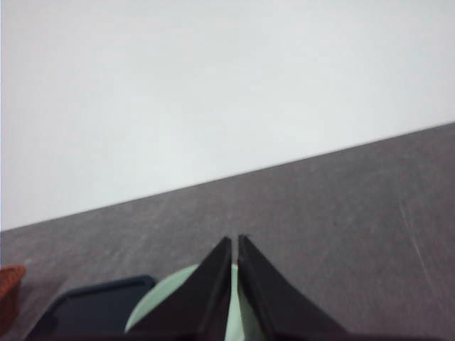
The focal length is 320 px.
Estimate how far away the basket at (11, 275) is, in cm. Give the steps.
Actual span ≈ 7.9 cm
Edges: (12, 266), (12, 322)
Span in pixels = 322 - 266 = 56 px
Depth = focal length × actual span / span in pixels = 320 × 7.9 / 56 = 45.1 cm
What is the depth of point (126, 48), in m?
0.67
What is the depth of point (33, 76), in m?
0.70
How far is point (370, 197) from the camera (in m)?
0.52
